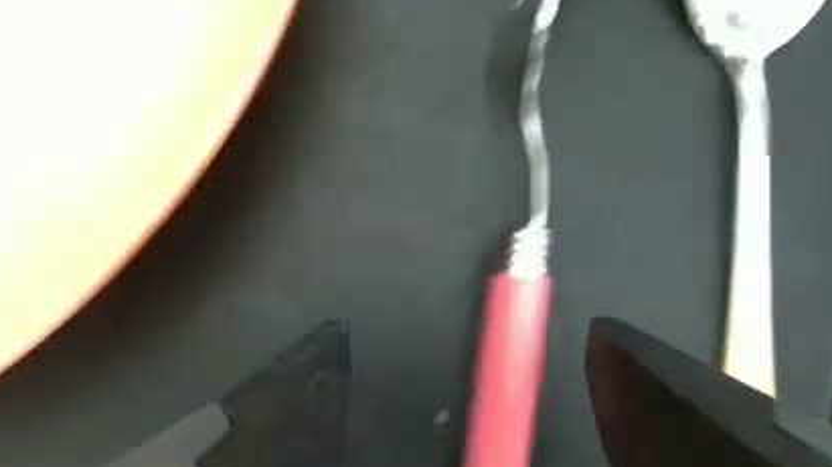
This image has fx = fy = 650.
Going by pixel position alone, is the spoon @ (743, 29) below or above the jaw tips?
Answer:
Above
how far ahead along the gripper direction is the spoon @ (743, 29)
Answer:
About 5.6 cm
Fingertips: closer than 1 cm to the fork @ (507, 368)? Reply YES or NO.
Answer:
NO
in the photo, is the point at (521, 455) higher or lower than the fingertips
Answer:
Lower
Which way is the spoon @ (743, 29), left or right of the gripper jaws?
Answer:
Right
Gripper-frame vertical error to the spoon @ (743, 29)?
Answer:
Up by 4.7 cm
